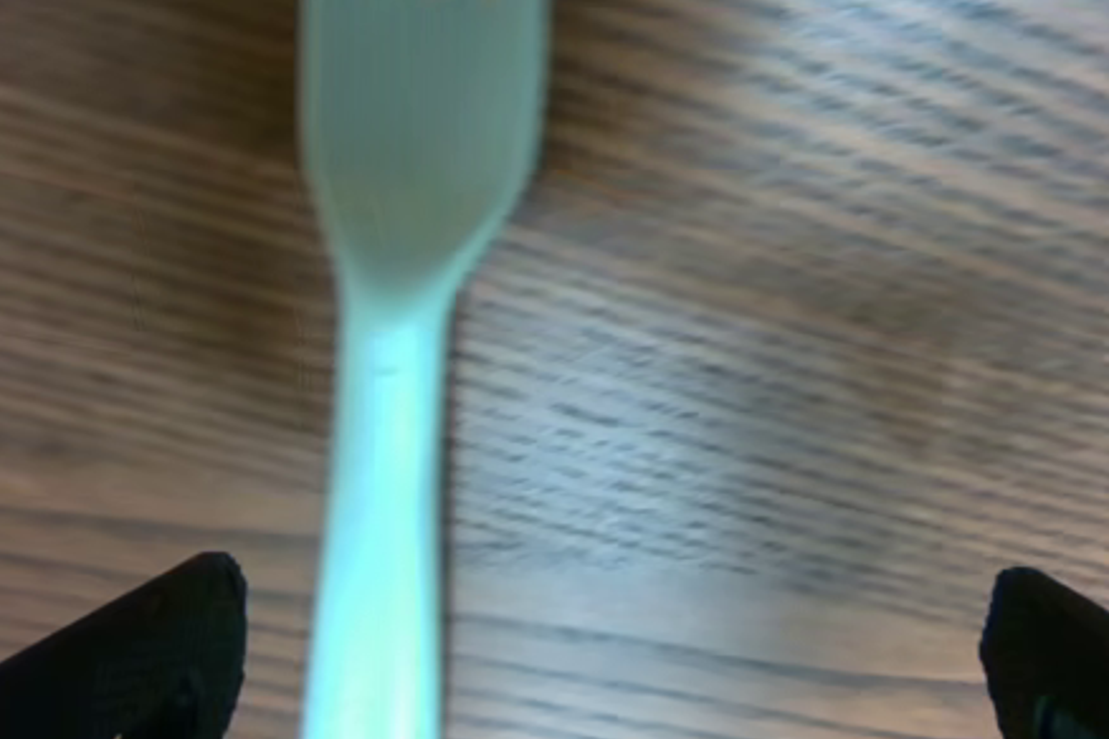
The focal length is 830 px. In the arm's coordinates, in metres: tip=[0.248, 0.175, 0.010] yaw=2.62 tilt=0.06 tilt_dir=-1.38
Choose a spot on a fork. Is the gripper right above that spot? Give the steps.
Fork: at (424, 49)
Spot straight below the gripper: (620, 489)
Offset right in the image ≈ -0.021 m
Offset up in the image ≈ 0.059 m
Image right, in the arm's axes = (cos(yaw), sin(yaw)) = (cos(2.62), sin(2.62)) = (-0.867, 0.498)
Image up, in the arm's axes = (-sin(yaw), cos(yaw)) = (-0.498, -0.867)
Move = offset right * image right + offset up * image up = -0.021 * (-0.867, 0.498) + 0.059 * (-0.498, -0.867) = (-0.011, -0.062) m
New position = tip + move = (0.248, 0.175) + (-0.011, -0.062) = (0.237, 0.113) m
Length of the move = sqrt((-0.011)^2 + (-0.062)^2) = 0.063 m
Lined up (within 0.02 m)? 0.063 >= 0.02, so no
